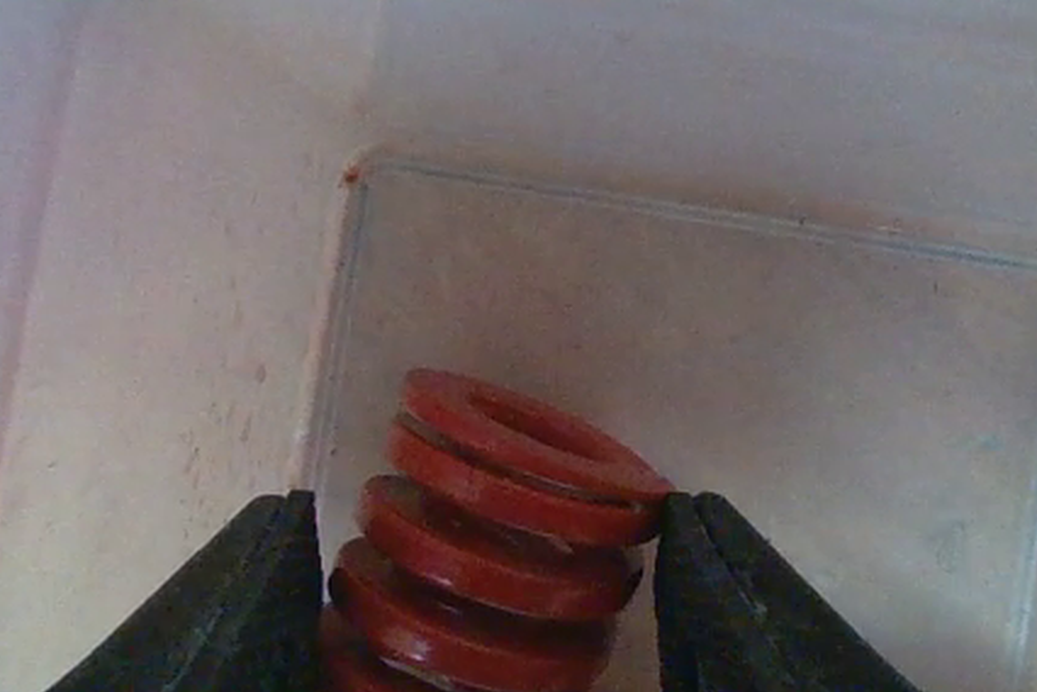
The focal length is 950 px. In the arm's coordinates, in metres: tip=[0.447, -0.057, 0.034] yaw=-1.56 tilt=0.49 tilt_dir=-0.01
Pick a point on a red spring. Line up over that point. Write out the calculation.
Red spring: at (483, 586)
Spot straight below the gripper: (488, 543)
Error right in the picture ≈ 0.000 m
Error up in the picture ≈ 0.000 m
Picture right, in the arm's axes = (cos(yaw), sin(yaw)) = (cos(-1.56), sin(-1.56)) = (0.011, -1.000)
Picture up, in the arm's axes = (-sin(yaw), cos(yaw)) = (1.000, 0.011)
Move = error right × picture right + error up × picture up = 0.000 × (0.011, -1.000) + 0.000 × (1.000, 0.011) = (0.000, 0.000) m
Target = tip + move = (0.447, -0.057) + (0.000, 0.000) = (0.447, -0.057) m
Distance to move = √(0.000² + 0.000²) = 0.000 m
Lined up to begin with (within 0.02 m)? 0.000 < 0.02, so yes
